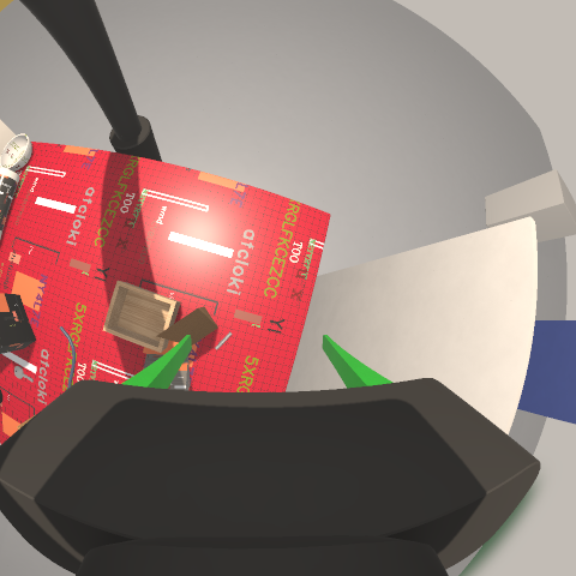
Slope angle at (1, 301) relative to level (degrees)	90
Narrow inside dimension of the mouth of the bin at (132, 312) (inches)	3
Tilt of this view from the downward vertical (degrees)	16
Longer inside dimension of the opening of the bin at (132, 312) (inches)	4
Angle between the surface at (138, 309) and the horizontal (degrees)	0
